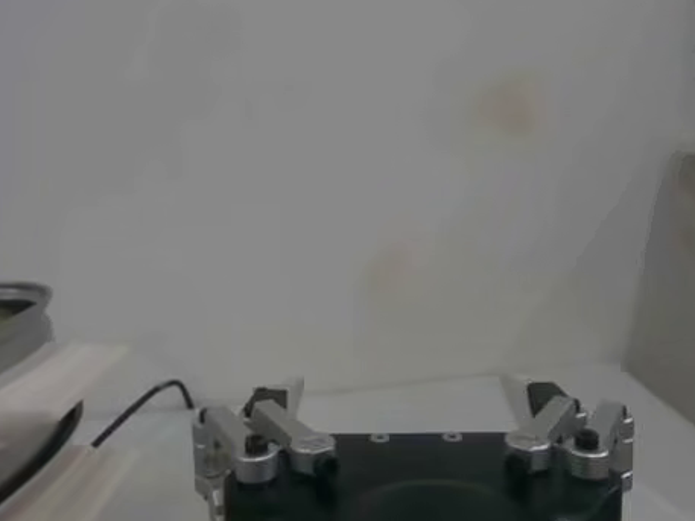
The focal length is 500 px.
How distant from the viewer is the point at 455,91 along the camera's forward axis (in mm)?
552

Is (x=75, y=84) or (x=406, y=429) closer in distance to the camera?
(x=406, y=429)

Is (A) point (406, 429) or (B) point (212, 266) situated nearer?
(A) point (406, 429)

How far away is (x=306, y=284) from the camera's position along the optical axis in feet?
1.97

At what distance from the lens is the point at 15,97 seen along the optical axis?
581mm

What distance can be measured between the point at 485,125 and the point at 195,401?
48.1 cm

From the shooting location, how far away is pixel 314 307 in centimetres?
60.3

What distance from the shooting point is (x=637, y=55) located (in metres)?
0.54

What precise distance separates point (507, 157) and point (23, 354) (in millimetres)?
489

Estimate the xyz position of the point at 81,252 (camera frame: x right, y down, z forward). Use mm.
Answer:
(-314, -9, 612)

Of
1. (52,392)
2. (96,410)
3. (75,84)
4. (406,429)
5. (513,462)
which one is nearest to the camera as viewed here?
(513,462)

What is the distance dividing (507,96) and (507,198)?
0.371ft

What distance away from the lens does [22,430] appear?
0.22 m

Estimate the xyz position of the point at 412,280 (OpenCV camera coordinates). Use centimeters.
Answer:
(7.9, 2.4, 59.4)

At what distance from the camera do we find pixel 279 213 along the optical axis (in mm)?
585

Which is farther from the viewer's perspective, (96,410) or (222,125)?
(96,410)

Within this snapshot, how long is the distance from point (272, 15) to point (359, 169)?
187mm

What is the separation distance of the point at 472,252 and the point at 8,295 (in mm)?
446

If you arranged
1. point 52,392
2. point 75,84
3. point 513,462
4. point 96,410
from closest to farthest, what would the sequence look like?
point 513,462, point 52,392, point 75,84, point 96,410

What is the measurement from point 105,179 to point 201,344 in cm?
21.9

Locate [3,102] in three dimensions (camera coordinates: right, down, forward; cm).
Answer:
(-38.0, -17.5, 58.2)

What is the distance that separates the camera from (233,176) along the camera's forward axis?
58.0cm

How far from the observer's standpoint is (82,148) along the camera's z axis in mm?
587
